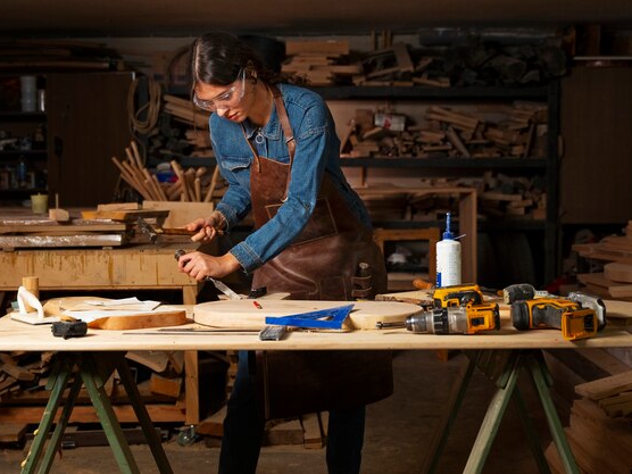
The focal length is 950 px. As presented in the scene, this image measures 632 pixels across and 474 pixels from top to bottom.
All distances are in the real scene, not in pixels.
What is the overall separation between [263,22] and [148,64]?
4.35 ft

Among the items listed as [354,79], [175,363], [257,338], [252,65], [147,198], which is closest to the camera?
[257,338]

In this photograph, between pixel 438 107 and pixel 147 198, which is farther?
pixel 438 107

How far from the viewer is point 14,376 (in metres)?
4.89

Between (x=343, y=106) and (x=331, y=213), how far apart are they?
559cm

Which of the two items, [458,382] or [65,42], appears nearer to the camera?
[458,382]

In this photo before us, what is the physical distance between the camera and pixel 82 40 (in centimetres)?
930

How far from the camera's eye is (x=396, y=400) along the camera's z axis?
229 inches

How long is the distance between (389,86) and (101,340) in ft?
19.9

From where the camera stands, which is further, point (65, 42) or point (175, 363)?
point (65, 42)

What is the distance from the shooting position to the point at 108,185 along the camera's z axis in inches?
346

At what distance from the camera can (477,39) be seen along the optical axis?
854 cm

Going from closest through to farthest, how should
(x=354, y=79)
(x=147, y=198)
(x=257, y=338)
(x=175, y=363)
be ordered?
(x=257, y=338) < (x=175, y=363) < (x=147, y=198) < (x=354, y=79)

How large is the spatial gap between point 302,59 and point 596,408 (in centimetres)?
497

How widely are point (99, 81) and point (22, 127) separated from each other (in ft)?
4.17

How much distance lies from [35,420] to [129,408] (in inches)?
19.9

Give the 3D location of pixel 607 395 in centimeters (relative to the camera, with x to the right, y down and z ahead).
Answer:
(131, 71, 429)

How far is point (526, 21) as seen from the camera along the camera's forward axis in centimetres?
869

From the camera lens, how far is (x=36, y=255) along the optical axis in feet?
15.3

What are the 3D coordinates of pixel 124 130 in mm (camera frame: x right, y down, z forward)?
(-1766, -985, 8759)

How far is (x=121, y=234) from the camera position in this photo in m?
4.66

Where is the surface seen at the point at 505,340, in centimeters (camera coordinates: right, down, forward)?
(52, 29, 263)

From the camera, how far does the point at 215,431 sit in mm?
4842
